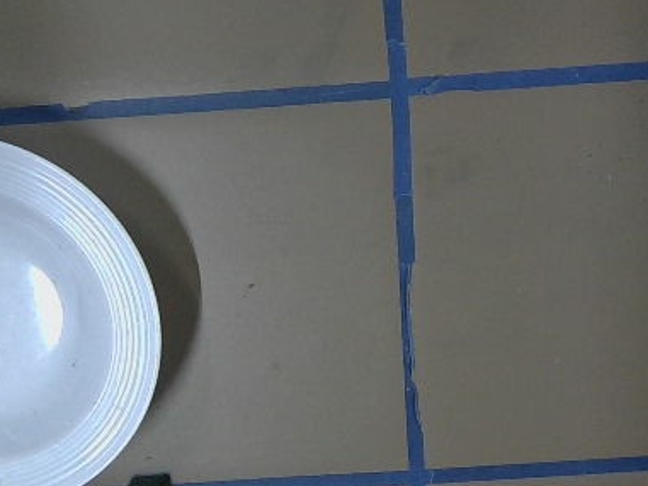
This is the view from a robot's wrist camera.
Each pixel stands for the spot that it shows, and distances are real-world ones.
The distance of the spot at pixel 376,330 from the spot at pixel 363,157 is about 11 centimeters.
The distance of the spot at pixel 514,345 from the spot at pixel 602,126 is about 14 centimeters.
The distance of the spot at pixel 453,107 from the spot at pixel 567,415 is about 20 centimeters.
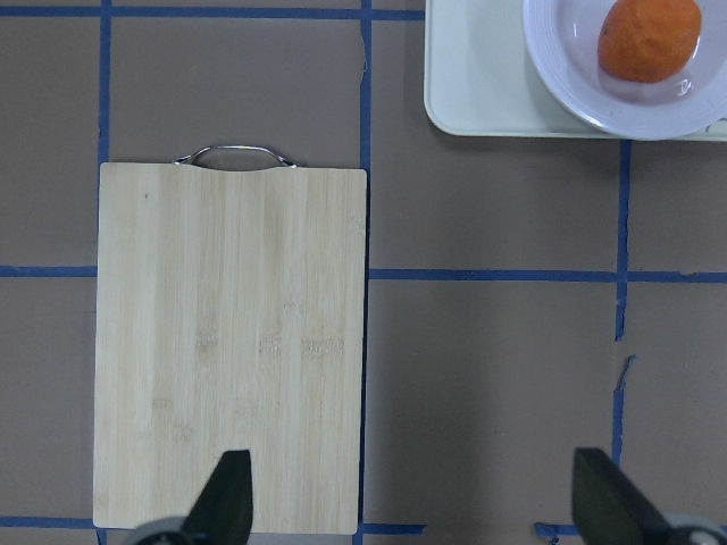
The distance of the spot at pixel 703,384 from the spot at pixel 234,131 is about 50 centimeters.
The distance of the spot at pixel 184,60 from the spot at pixel 370,161 is about 19 centimeters.
The distance of the spot at pixel 333,511 from the spot at pixel 651,483 is about 30 centimeters.
